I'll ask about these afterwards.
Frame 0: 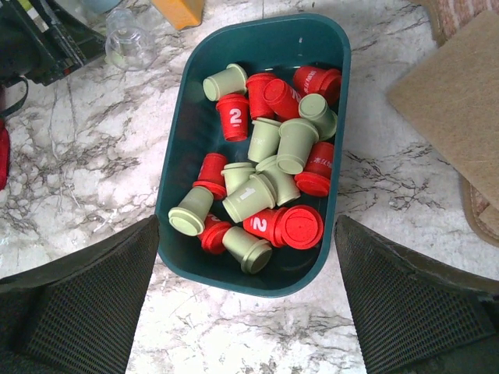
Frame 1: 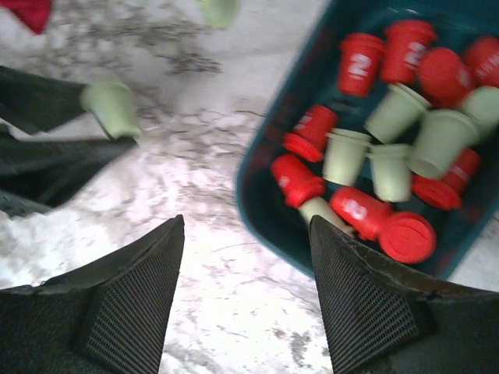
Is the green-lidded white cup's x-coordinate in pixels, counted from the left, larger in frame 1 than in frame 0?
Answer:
yes
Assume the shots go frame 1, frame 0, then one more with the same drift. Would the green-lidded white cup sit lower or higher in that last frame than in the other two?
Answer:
lower
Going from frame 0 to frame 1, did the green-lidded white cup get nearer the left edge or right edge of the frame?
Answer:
right edge
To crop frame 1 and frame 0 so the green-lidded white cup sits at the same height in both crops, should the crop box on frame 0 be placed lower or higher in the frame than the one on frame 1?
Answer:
lower
